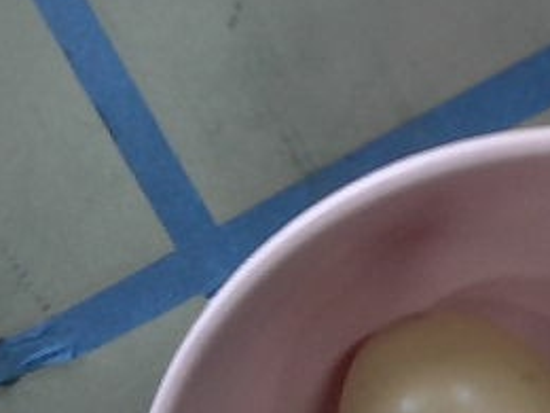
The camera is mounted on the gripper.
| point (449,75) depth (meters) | 0.175 |
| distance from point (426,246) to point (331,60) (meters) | 0.043 |
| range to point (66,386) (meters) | 0.215 |
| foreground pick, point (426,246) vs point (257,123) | point (426,246) |
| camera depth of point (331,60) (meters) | 0.182 |
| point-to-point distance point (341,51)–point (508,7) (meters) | 0.032 |
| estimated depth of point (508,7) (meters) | 0.169 |
